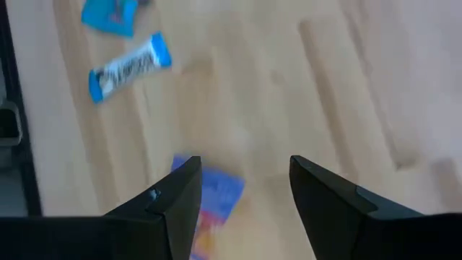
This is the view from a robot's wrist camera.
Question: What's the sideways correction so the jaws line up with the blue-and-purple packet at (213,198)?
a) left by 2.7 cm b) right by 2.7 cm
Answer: a)

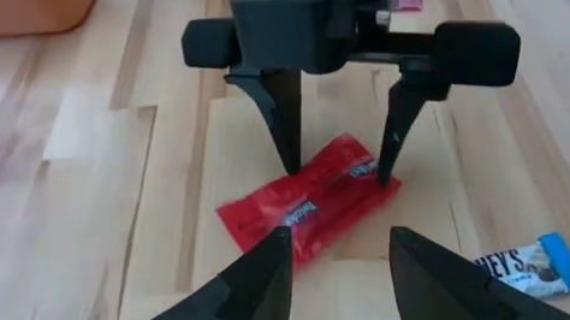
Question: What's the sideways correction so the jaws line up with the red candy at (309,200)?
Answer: Left by 0.9 cm.

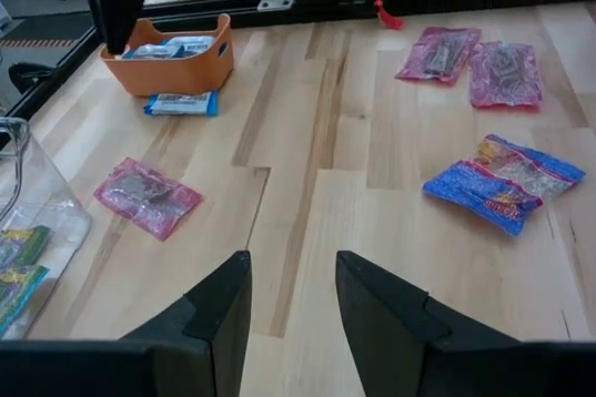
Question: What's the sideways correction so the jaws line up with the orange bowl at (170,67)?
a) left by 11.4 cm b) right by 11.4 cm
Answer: a)

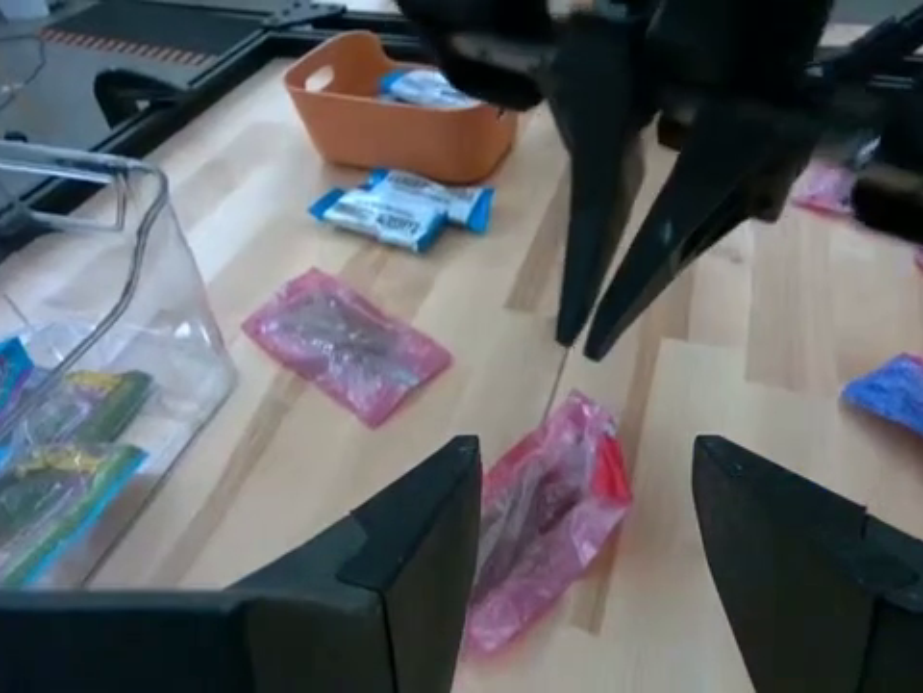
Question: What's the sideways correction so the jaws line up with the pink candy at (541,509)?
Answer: Left by 0.7 cm.

